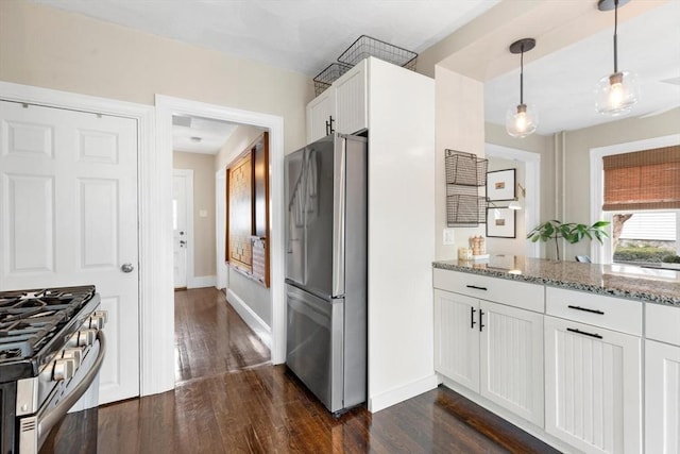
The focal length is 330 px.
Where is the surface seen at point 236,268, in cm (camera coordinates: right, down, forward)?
(-144, 58, 453)

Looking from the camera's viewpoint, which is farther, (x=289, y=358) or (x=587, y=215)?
(x=587, y=215)

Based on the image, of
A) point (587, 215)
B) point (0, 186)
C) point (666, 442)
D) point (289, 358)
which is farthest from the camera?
point (587, 215)

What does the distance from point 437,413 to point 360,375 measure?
1.74ft

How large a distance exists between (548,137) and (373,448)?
193 inches

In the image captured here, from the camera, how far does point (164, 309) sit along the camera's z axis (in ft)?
7.66

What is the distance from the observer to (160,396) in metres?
2.27

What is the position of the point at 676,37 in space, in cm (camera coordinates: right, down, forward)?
(239, -135, 232)

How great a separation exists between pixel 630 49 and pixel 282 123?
2766 mm

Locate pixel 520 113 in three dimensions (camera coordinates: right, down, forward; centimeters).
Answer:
(121, -76, 219)

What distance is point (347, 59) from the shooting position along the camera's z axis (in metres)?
2.60

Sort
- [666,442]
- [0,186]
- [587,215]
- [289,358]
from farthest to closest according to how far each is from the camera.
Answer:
[587,215], [289,358], [0,186], [666,442]

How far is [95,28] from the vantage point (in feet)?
6.98

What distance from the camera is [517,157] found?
14.7 ft

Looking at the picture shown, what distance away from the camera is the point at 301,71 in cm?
285

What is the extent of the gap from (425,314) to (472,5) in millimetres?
2011

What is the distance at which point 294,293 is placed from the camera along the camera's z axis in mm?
2508

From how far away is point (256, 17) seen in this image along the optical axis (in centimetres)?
211

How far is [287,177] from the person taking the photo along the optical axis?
2.63m

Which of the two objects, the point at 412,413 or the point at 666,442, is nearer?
the point at 666,442

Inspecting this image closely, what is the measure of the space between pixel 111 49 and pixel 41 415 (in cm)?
235

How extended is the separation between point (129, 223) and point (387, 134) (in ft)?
6.10

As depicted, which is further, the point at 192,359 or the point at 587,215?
the point at 587,215
